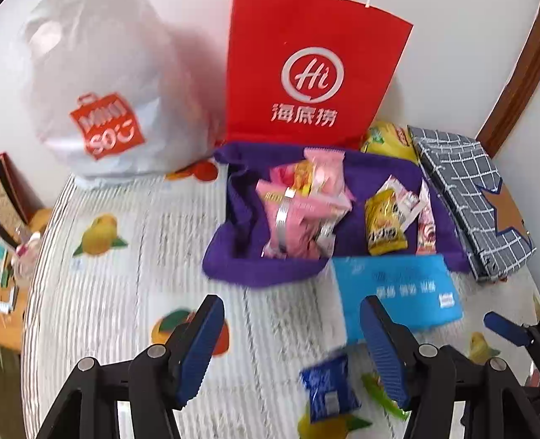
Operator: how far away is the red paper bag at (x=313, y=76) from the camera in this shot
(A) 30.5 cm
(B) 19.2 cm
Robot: (A) 30.5 cm
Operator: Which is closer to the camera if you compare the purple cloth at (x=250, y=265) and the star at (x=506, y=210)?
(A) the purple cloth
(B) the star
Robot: (A) the purple cloth
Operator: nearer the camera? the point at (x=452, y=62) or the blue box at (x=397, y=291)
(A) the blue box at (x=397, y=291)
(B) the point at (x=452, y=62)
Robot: (A) the blue box at (x=397, y=291)
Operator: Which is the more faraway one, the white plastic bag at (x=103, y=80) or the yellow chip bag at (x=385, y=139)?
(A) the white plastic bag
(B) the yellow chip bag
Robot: (B) the yellow chip bag
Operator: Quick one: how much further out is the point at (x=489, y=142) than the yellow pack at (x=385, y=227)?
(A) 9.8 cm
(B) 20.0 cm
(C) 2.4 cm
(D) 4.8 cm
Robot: (B) 20.0 cm
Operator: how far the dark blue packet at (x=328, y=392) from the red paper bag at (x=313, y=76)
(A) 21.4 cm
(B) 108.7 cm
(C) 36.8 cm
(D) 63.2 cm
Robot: (C) 36.8 cm
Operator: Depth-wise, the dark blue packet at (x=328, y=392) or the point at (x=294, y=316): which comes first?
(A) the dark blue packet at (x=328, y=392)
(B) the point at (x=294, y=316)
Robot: (A) the dark blue packet at (x=328, y=392)
